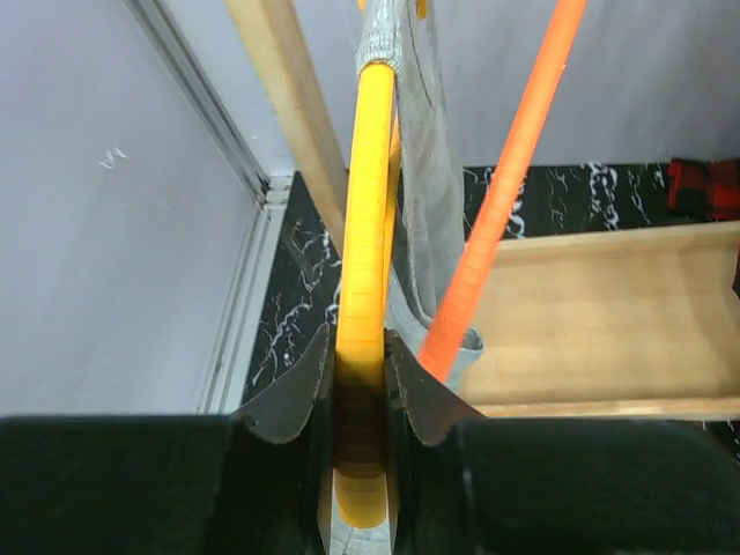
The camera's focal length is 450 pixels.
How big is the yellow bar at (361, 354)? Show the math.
True size ≈ 14.4 cm
Edges: (358, 526), (367, 66)
Apparent size = √((367 - 358)² + (526 - 66)²) = 460 px
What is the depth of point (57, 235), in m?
0.44
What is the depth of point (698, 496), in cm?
3.1
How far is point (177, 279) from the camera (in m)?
0.62
